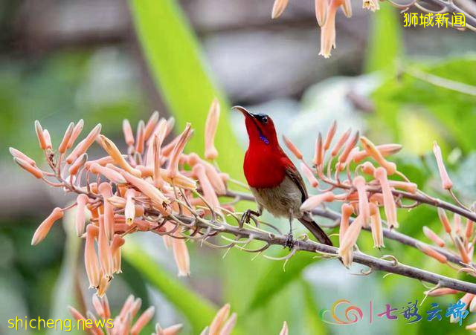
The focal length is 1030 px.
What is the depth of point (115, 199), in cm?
56.7
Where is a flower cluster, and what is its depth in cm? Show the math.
Pixel: (130, 189)
Edges: (21, 166), (226, 182)
Span in pixels = sqrt((226 - 21)^2 + (182 - 166)^2) = 206 px
Real span ≈ 11.7 cm
Distance = focal length * real span / span in pixels = 1030 * 11.7 / 206 = 58.5 cm
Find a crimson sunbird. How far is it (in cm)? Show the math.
Pixel: (274, 177)
Edges: (240, 106), (319, 241)
Span in pixels = sqrt((319 - 240)^2 + (241 - 106)^2) = 156 px
Real span ≈ 10.6 cm
Distance = focal length * real span / span in pixels = 1030 * 10.6 / 156 = 70.0 cm
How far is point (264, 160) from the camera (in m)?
0.69
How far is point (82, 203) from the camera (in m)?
0.57
